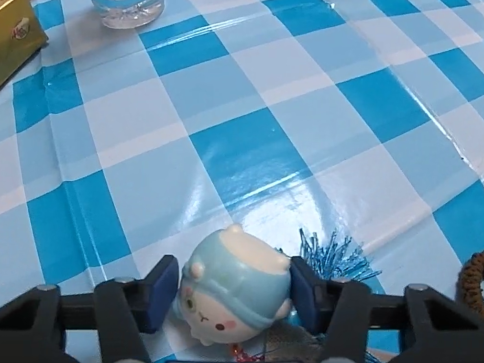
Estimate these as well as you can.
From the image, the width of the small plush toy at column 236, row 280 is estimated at 1.7 in.
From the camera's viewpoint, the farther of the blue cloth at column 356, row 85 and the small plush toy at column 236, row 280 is the blue cloth.
